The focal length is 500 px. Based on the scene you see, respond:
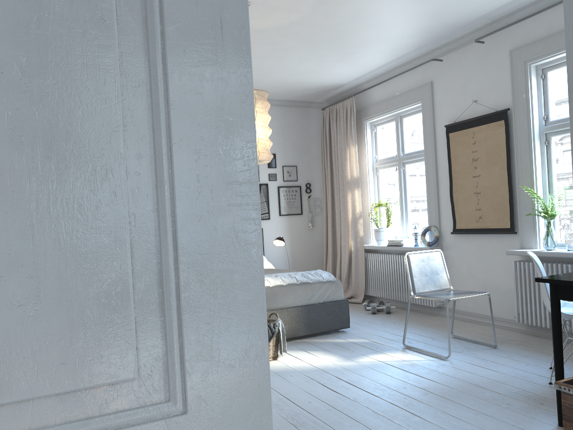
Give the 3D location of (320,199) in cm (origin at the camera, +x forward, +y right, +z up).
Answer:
(731, 51, 37)

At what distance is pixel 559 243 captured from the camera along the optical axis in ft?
13.9

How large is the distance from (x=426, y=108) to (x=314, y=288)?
237 cm

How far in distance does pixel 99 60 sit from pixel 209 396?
0.45 metres

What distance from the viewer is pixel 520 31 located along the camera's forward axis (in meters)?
4.36

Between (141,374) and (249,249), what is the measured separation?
215mm

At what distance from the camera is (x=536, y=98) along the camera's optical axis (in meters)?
4.31

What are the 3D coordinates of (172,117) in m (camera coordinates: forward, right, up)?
(0.65, -0.15, 0.14)

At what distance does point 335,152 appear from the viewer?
6.77 metres

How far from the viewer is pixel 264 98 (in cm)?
376

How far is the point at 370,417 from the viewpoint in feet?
9.09

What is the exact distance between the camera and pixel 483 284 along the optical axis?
4.89 meters

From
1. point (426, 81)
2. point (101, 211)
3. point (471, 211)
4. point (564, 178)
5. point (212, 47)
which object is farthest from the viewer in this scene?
point (426, 81)

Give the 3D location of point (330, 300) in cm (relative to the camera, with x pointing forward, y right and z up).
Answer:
(482, 43, -74)

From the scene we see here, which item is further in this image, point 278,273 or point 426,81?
point 426,81

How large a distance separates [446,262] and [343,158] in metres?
1.99

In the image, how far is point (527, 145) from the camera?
171 inches

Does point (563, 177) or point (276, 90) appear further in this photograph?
point (276, 90)

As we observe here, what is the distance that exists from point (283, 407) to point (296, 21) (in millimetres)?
3096

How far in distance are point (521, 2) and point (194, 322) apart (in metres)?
4.48

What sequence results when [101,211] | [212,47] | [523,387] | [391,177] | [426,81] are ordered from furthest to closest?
[391,177] > [426,81] > [523,387] > [212,47] > [101,211]

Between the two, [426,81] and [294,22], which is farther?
[426,81]

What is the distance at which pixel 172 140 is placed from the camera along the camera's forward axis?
65 centimetres
